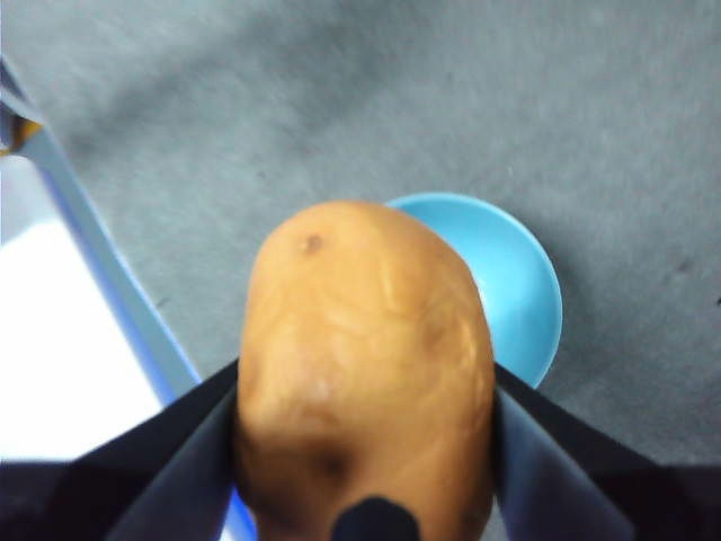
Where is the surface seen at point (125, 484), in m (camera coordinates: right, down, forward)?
(-0.034, 0.030, 0.071)

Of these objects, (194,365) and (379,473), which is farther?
(194,365)

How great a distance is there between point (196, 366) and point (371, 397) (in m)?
0.26

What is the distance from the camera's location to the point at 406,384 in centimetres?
8.9

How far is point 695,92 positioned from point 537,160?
102mm

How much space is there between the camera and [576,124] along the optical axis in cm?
31.9

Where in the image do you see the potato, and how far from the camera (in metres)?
[367, 372], 0.087 metres

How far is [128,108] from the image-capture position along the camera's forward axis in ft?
1.31

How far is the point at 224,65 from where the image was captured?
1.287 ft

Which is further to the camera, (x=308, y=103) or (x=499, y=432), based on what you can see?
(x=308, y=103)

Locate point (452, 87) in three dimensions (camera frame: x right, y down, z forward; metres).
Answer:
(0.056, -0.123, 0.346)

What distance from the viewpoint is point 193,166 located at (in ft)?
1.21

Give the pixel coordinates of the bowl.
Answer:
(523,287)

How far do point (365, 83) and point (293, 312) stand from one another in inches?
11.89

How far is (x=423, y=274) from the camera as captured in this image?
98mm

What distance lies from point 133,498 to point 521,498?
0.237 feet

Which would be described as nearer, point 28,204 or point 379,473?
point 379,473

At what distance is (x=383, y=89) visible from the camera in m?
0.36

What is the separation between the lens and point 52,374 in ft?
1.11
